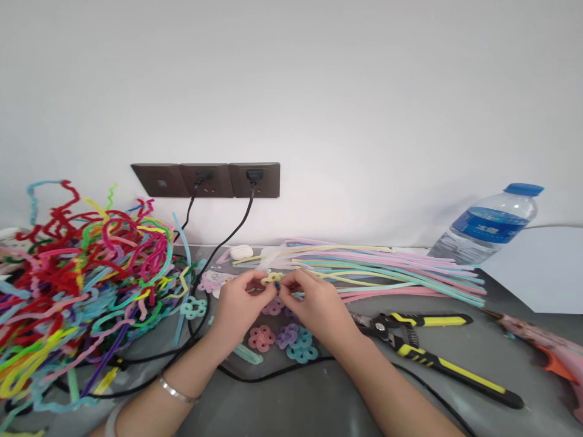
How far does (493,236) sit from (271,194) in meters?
0.351

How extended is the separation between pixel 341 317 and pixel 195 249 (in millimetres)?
310

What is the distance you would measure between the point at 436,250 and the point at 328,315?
1.014 feet

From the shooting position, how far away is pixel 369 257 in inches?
15.41

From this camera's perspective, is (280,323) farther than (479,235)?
No

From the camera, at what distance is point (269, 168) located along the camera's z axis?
0.309m

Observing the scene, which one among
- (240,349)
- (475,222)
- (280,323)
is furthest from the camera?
(475,222)

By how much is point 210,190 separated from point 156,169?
9.7cm

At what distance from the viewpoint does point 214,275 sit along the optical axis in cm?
34.6

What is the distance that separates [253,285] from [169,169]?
0.963ft

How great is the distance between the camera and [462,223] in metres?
0.363

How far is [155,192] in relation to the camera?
1.054 ft

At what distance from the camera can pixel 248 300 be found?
24.9cm

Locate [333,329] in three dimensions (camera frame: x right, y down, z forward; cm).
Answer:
(4.6, 17.3, 23.0)

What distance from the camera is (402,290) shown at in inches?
13.72

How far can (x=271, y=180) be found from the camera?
32.6 cm

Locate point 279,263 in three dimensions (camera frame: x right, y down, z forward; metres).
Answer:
(-0.028, 0.124, 0.391)

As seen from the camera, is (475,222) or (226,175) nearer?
(226,175)

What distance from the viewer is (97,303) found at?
0.694 feet

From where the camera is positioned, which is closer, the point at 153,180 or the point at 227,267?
the point at 153,180

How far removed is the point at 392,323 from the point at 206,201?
1.363 ft

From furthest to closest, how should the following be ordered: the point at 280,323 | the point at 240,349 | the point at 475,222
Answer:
the point at 475,222 → the point at 280,323 → the point at 240,349

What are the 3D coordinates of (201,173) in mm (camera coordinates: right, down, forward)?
(-151, -100, 296)
